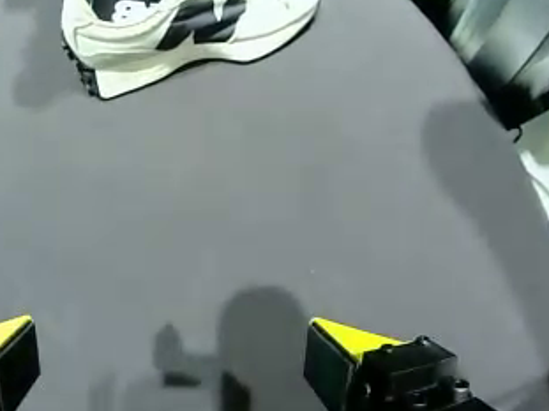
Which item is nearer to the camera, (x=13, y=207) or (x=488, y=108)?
(x=13, y=207)

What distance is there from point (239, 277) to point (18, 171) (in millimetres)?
240

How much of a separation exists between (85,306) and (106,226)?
7.3cm

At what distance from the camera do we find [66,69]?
0.352 m

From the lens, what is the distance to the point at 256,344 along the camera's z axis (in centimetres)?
29.0

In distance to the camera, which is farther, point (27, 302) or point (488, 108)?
point (488, 108)

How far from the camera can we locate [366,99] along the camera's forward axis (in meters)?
0.383

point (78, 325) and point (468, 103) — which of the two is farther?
point (468, 103)

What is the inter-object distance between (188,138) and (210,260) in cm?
11.8

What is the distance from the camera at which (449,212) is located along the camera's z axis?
0.353m

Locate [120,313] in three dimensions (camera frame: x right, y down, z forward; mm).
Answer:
(-123, 91, 281)

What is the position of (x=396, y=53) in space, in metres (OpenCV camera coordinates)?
(0.157, -0.179, 0.415)

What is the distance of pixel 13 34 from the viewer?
0.362m

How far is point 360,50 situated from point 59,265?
1.298ft

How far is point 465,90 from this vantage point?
16.25 inches

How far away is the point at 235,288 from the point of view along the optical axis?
0.303 meters

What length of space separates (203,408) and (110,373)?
82 mm

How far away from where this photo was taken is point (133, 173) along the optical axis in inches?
12.68

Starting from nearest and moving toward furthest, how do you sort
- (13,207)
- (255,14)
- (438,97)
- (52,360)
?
(52,360), (13,207), (255,14), (438,97)

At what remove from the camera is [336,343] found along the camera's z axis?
0.095m

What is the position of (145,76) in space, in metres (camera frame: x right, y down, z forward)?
(-0.126, -0.130, 0.344)

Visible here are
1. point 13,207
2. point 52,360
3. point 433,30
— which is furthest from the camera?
point 433,30

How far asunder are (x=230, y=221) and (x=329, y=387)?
0.773 feet
